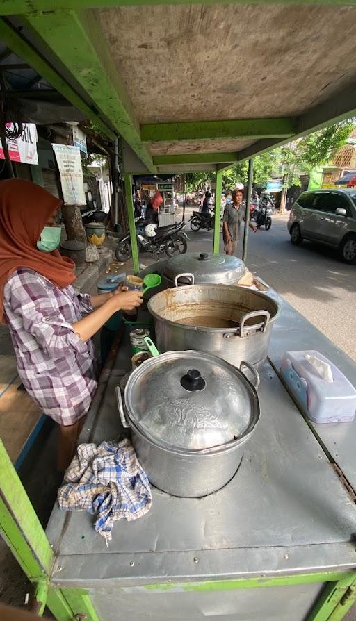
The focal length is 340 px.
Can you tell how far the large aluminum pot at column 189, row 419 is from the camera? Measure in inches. 36 in
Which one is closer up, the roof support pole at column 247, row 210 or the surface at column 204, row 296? The surface at column 204, row 296
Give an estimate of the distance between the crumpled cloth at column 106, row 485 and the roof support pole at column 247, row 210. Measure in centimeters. 301 cm
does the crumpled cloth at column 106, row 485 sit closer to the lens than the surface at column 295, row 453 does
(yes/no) Yes
